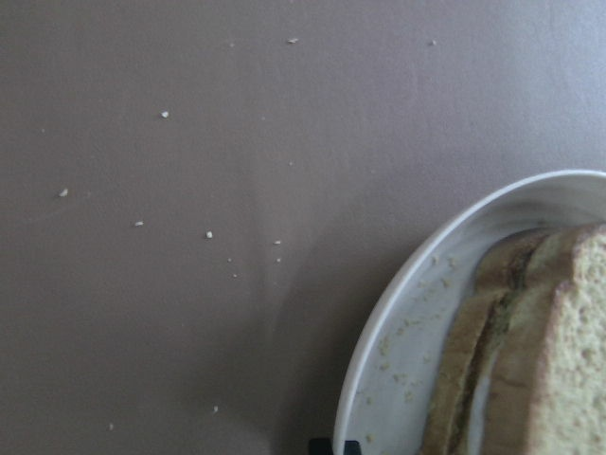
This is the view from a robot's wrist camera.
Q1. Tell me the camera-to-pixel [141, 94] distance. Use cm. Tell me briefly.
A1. That's 15 cm.

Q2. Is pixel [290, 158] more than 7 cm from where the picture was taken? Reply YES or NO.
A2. YES.

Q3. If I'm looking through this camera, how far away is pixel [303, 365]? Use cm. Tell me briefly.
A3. Somewhere near 17 cm.

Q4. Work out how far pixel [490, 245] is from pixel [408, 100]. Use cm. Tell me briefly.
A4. About 7 cm apart.

